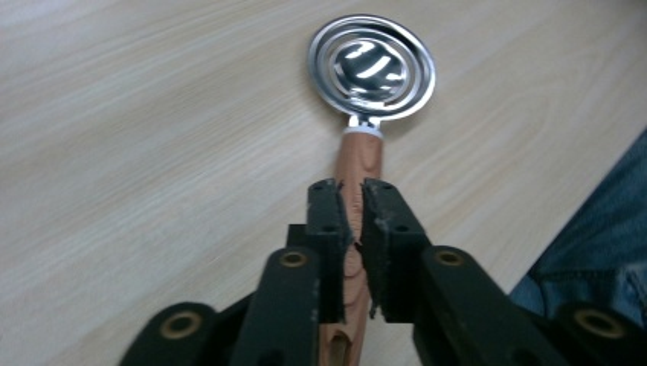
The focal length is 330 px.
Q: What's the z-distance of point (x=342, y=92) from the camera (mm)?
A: 186
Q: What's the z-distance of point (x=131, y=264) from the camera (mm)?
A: 138
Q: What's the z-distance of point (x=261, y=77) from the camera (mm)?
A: 180
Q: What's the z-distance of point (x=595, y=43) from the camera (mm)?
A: 256
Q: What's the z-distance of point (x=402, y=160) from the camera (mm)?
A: 184
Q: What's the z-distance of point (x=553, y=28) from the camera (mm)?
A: 251
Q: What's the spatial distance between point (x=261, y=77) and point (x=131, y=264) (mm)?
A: 111
